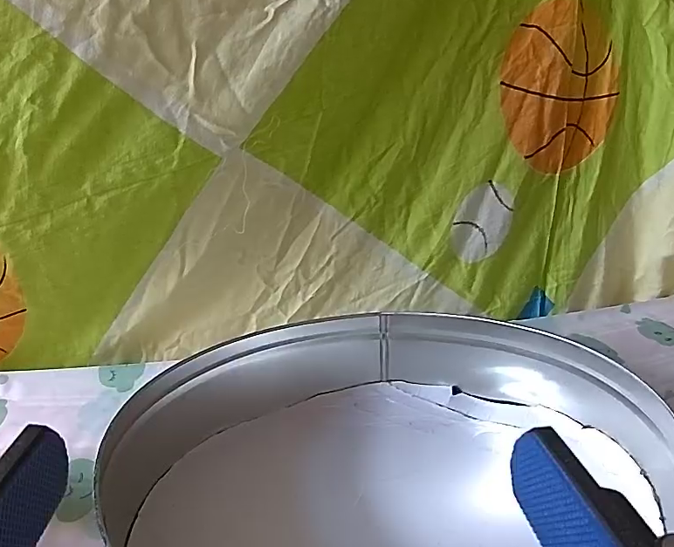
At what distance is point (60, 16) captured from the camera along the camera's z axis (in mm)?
310

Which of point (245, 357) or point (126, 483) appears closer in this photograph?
point (126, 483)

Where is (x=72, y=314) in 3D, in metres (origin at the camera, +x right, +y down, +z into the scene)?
(-0.216, 0.034, 0.400)

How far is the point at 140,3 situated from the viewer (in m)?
0.32

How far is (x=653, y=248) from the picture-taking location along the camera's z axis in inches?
19.23

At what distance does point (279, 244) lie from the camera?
43.2 centimetres

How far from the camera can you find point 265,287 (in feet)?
1.45

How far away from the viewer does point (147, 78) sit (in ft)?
1.13

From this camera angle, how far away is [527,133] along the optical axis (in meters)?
0.44

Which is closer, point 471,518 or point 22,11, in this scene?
point 471,518

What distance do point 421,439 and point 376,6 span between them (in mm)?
310

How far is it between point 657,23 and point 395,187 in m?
0.32

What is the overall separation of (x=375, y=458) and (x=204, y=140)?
247 mm

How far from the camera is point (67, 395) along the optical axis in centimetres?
38.0

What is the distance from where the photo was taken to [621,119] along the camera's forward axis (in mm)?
452

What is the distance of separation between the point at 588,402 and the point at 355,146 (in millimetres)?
260

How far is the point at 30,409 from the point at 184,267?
0.17 meters

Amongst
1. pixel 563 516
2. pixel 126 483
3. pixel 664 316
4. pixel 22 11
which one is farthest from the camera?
pixel 664 316

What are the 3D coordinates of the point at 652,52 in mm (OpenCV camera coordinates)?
(315, -214, 429)

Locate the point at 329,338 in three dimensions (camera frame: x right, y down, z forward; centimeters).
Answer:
(-0.5, 4.2, 35.1)

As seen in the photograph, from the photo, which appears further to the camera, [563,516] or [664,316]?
[664,316]

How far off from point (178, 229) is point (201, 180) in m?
0.04

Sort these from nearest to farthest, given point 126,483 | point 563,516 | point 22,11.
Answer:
point 563,516, point 126,483, point 22,11
